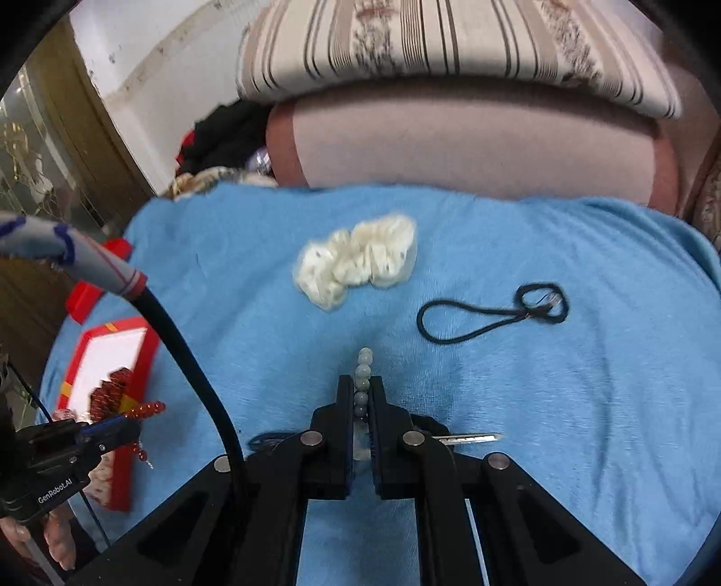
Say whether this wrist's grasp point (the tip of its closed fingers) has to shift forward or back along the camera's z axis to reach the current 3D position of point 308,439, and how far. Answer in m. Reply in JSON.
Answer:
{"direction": "back", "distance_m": 0.054}

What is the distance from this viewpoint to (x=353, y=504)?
0.155 metres

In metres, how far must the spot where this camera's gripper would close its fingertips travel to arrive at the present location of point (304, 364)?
0.108

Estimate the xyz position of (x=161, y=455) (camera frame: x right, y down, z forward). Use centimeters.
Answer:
(-19.4, 14.5, 19.6)

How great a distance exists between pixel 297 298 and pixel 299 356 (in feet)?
0.213

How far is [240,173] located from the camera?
0.480 meters

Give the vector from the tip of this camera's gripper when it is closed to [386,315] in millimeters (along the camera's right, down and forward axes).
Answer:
(25, -32, 107)

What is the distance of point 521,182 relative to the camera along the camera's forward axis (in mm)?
315

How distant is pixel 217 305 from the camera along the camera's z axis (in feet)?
0.952

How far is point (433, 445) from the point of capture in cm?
7.2

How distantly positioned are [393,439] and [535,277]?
0.733 ft

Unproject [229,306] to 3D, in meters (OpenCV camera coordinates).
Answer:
(-0.142, -0.004, 0.285)

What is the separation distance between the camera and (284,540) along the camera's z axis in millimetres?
40

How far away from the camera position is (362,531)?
0.142 m

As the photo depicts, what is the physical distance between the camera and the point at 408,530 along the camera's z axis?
136 mm

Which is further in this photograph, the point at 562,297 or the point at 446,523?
the point at 562,297

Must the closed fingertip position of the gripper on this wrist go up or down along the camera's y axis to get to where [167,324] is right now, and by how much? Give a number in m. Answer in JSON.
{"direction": "up", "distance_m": 0.034}

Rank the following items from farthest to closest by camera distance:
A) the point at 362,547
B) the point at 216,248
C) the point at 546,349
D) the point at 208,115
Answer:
the point at 208,115 → the point at 216,248 → the point at 546,349 → the point at 362,547

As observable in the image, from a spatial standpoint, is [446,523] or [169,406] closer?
[446,523]

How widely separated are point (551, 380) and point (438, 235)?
0.604 feet

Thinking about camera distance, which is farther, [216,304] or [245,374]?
[216,304]

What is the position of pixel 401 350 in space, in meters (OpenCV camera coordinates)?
(0.035, 0.032, 0.214)

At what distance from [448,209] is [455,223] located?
0.029 meters

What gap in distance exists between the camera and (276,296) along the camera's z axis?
0.278 m

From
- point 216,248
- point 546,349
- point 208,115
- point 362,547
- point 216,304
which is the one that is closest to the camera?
point 362,547

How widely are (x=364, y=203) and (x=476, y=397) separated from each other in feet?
0.940

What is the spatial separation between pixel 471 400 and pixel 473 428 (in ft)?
0.066
